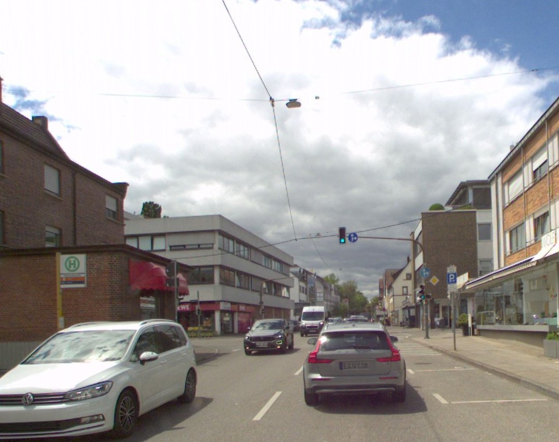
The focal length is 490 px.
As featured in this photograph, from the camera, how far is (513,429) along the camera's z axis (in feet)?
19.0

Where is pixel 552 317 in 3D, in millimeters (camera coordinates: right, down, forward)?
(9807, 3263, 16088)

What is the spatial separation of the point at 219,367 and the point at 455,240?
3362 centimetres

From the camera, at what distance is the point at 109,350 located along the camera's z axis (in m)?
9.00

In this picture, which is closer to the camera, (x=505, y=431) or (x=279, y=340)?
(x=505, y=431)

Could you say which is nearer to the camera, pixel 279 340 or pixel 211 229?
pixel 279 340

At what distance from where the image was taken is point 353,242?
28.9 m

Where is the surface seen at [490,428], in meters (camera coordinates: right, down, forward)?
(2.85, 2.72, 5.92)

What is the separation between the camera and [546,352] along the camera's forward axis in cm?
1381

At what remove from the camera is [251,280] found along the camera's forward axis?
62503mm

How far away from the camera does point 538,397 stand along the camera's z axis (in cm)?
801

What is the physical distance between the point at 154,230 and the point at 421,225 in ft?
90.5

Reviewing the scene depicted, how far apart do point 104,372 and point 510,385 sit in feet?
25.9

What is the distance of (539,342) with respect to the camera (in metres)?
15.8

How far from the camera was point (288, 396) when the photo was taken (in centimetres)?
938

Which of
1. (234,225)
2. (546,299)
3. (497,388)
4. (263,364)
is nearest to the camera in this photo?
(497,388)

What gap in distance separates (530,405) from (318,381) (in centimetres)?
361

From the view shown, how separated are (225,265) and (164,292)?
3135 cm

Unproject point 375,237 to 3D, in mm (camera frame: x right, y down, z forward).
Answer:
(5753, 974, 28630)

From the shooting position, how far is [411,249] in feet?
181

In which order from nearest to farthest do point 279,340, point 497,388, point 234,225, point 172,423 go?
point 172,423, point 497,388, point 279,340, point 234,225

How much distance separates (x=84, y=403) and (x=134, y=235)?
50.4 meters

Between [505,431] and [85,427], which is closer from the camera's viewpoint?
[505,431]
